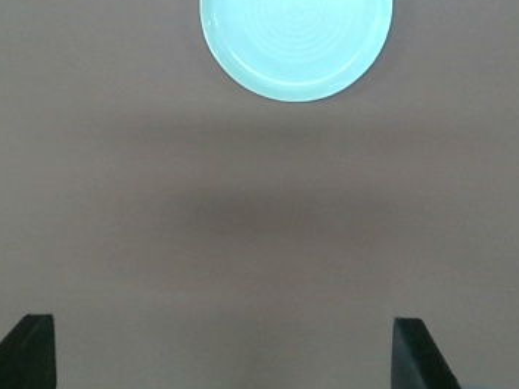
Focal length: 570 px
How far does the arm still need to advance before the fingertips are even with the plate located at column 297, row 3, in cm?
40.4 cm

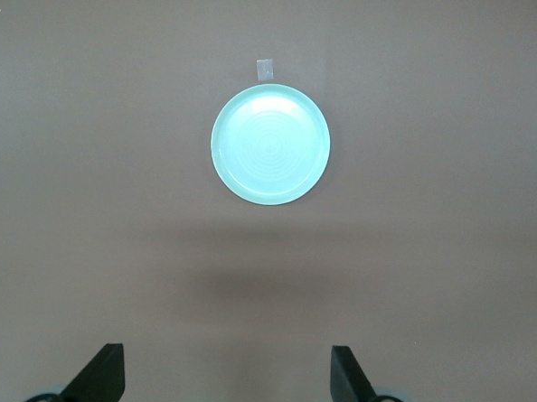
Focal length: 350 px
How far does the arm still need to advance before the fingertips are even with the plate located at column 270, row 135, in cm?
39.9 cm

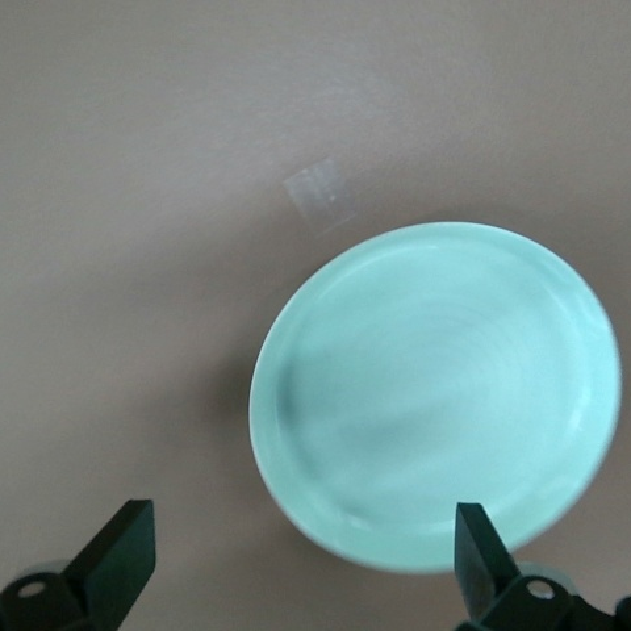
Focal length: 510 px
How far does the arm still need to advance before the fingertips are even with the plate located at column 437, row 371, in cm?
10.3 cm

